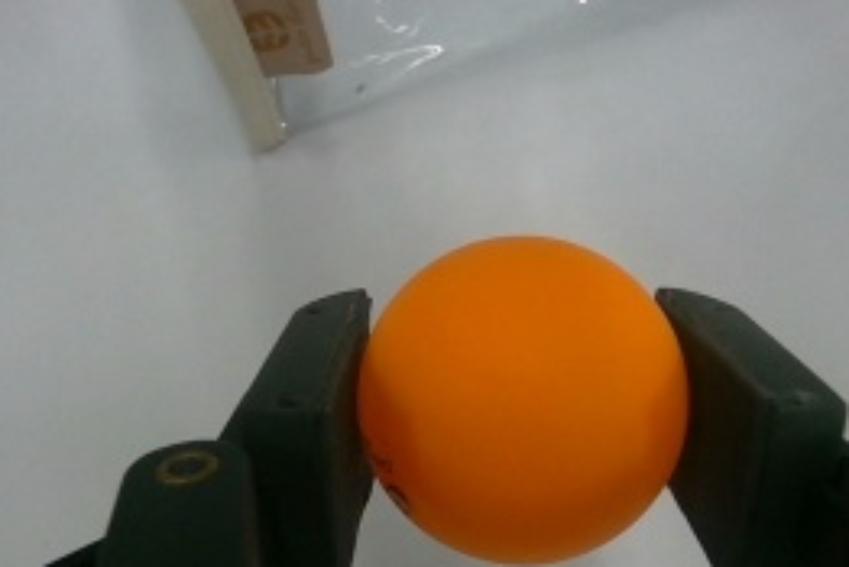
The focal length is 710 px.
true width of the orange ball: 41 millimeters.
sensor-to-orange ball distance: 84 millimeters.
